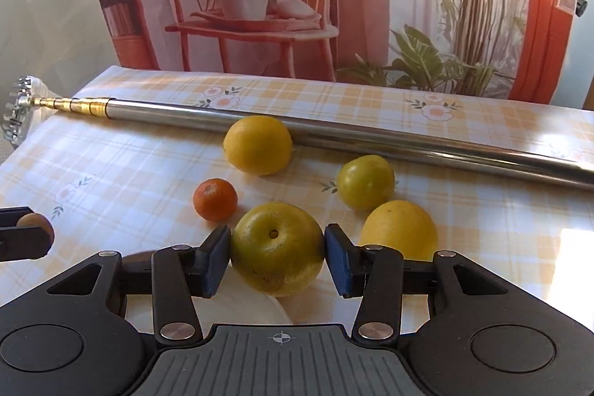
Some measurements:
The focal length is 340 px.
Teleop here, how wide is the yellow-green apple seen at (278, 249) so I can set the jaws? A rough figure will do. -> It's about 4 centimeters across.
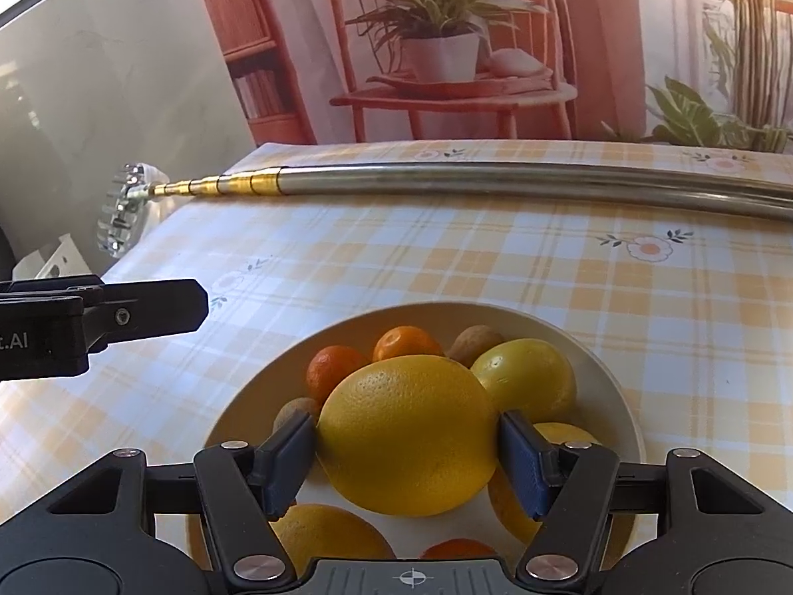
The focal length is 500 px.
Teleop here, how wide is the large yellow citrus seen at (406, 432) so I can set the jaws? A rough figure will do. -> It's about 5 centimeters across.
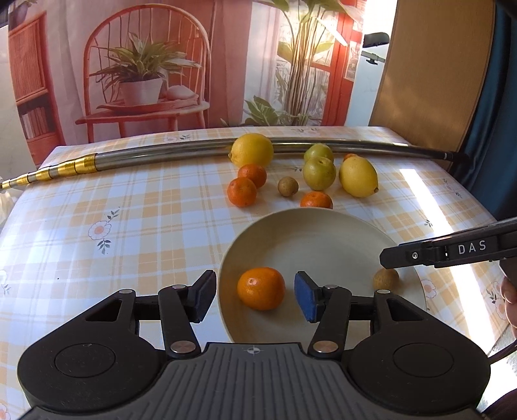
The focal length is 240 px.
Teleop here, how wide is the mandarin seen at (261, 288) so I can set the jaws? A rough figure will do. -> It's about 4 centimeters across.
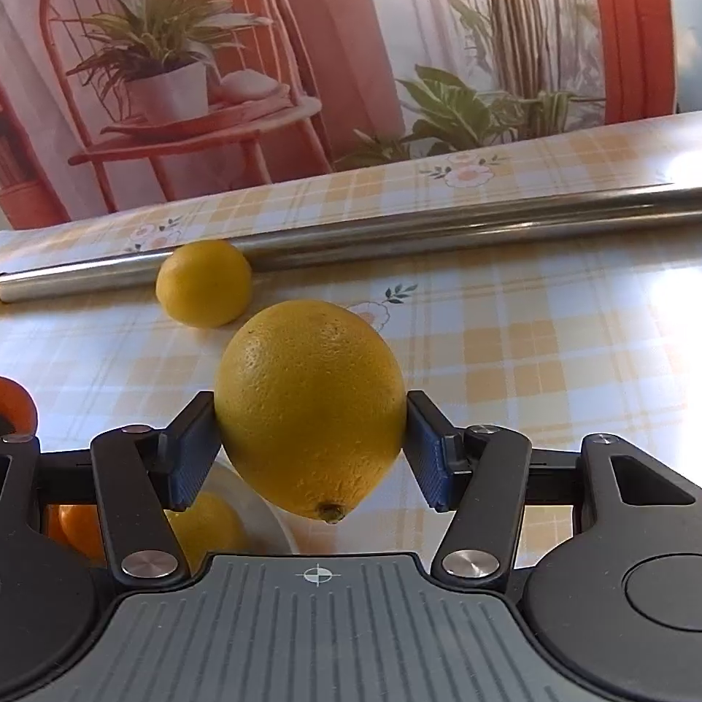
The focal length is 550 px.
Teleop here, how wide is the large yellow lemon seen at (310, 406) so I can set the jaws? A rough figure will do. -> It's about 5 centimeters across.
